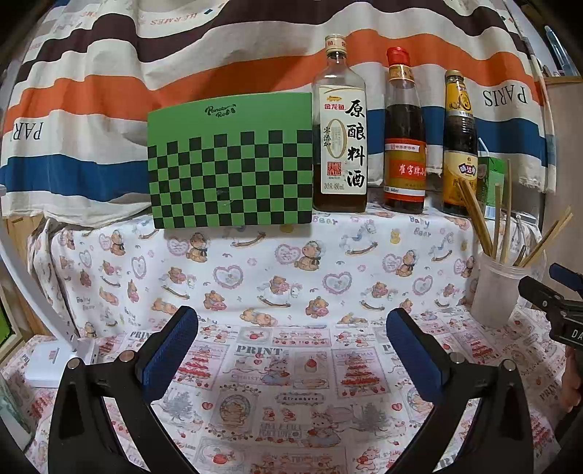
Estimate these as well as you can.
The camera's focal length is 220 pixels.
Q: Judge whether pixel (127, 345) lies more than 13 centimeters away from the camera. Return a boolean.
A: True
Q: Next, the distance between pixel (417, 305) and pixel (127, 345). Use cm. A rough figure will do.
A: 43 centimeters
Q: Pixel (417, 305) is further than pixel (198, 198) by how much (cm)? A rough figure will do.
A: 8 centimeters
Q: What distance is there between pixel (469, 317) and pixel (401, 136) (cm)? A rough figure will do.
A: 30 centimeters
Q: What's the camera depth reading for pixel (167, 132) (cm)? A rough figure will do.
A: 18 centimeters
Q: Please estimate how far pixel (198, 198) lies from pixel (348, 361). Use cm. A rough figure will do.
A: 24 centimeters
